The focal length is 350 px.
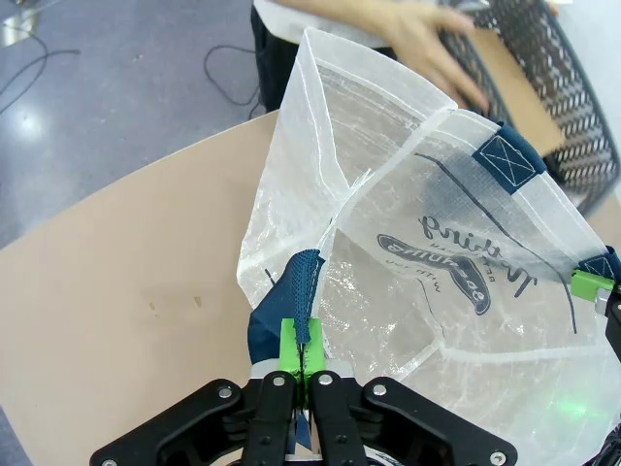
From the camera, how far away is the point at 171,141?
4.321 ft

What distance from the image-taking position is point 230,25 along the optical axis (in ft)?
4.823

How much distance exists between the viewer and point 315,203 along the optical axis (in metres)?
0.190

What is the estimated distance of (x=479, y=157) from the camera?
0.189 m

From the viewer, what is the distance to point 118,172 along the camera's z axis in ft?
4.152

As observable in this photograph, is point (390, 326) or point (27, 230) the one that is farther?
point (27, 230)

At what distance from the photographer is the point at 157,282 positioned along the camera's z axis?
410 millimetres

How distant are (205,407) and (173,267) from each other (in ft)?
1.152

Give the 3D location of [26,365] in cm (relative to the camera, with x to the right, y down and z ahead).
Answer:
(-38.5, 17.4, 35.9)

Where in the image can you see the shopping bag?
(438, 320)

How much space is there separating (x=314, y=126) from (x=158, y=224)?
0.314 m

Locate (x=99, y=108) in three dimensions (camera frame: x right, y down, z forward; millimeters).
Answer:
(-905, -588, 1307)

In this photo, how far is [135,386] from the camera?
380mm

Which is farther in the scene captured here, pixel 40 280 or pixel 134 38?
pixel 134 38

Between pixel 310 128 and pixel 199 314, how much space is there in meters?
0.303

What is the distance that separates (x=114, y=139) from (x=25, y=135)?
0.524 m

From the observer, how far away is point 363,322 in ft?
1.279

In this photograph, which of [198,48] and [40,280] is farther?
[198,48]
